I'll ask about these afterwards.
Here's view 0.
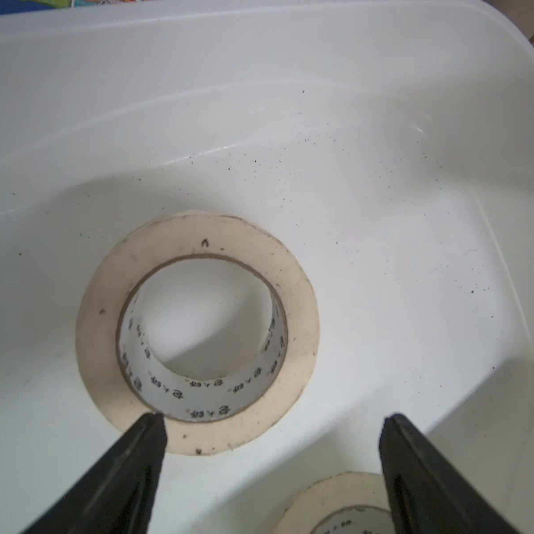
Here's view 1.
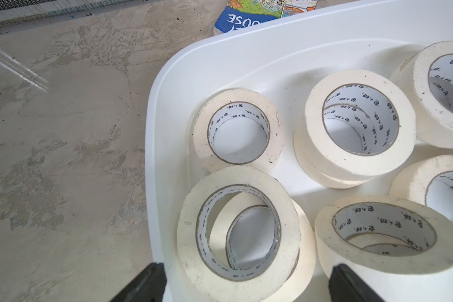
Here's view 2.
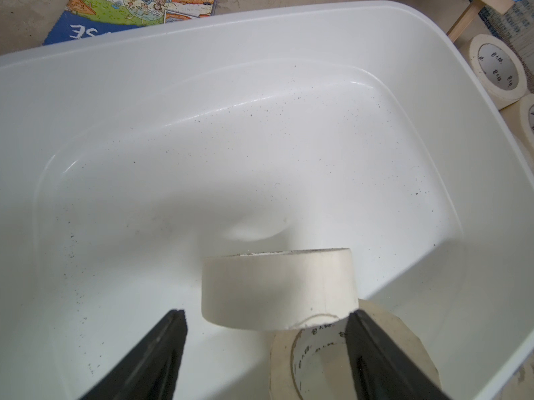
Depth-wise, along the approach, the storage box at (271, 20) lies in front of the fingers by 7 in.
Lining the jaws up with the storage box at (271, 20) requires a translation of 0 in left and 5 in up.
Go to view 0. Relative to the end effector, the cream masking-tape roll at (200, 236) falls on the left.
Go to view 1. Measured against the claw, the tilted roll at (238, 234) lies left.
